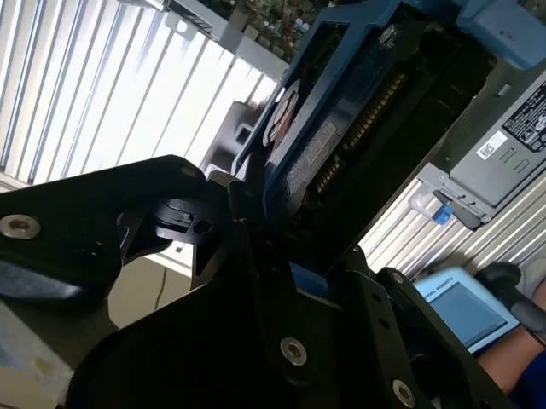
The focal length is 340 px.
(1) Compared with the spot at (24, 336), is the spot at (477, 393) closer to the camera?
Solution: No
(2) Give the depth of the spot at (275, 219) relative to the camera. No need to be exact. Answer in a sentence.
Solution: From where the picture was taken, the spot at (275, 219) is about 11 centimeters away.
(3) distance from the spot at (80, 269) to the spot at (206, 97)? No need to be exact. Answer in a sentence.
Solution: Measured point to point, the spot at (80, 269) and the spot at (206, 97) are 41 centimeters apart.
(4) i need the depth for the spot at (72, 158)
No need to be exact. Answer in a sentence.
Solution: The spot at (72, 158) has a depth from the camera of 48 centimeters.
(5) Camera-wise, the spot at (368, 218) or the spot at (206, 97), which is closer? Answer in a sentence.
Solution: Of the spot at (368, 218) and the spot at (206, 97), the shallower in depth is the spot at (368, 218).
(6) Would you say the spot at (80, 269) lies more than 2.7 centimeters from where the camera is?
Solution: Yes
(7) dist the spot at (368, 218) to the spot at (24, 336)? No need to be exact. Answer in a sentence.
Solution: A string stretched from the spot at (368, 218) to the spot at (24, 336) would measure 8 centimeters.
